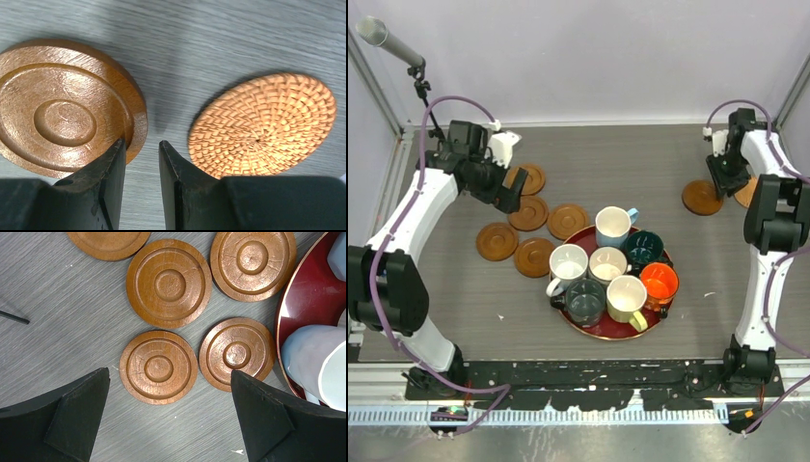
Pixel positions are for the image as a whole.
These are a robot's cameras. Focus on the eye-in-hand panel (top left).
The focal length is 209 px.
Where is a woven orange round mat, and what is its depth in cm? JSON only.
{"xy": [262, 124], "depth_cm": 14.9}
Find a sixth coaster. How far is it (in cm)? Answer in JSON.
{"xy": [58, 112], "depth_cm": 13.3}
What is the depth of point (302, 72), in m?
0.131
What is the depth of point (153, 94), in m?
0.137
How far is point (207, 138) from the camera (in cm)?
15.7
